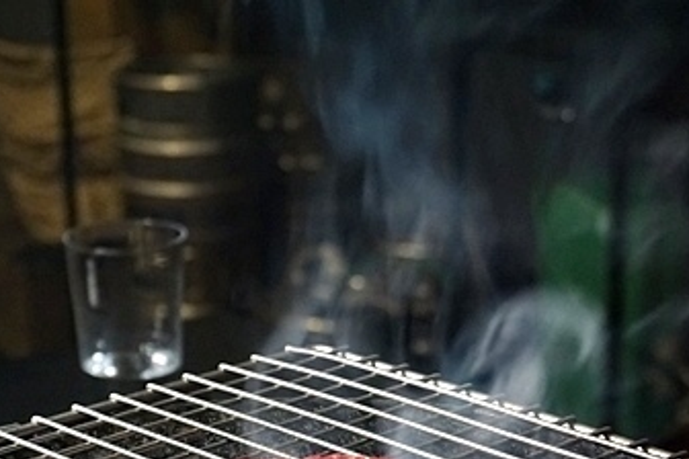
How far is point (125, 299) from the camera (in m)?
1.078
